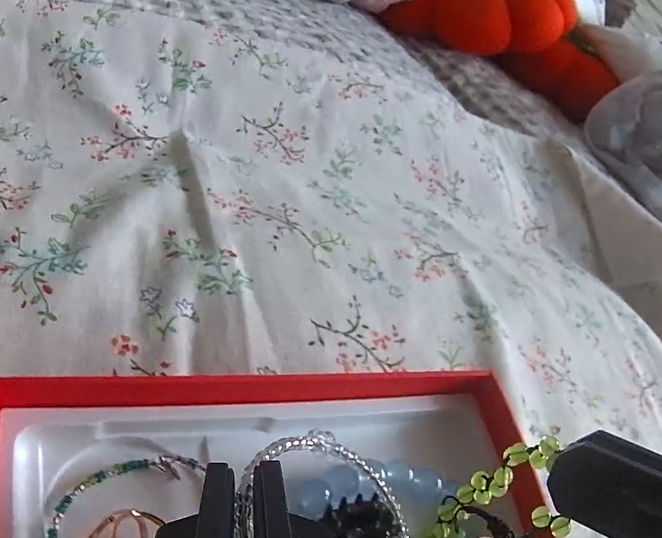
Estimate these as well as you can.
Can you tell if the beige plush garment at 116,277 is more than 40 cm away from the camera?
No beige plush garment in view, so I can't say.
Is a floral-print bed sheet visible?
Yes
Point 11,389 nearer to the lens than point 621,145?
Yes
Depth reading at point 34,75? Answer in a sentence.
Point 34,75 sits about 30 cm away.
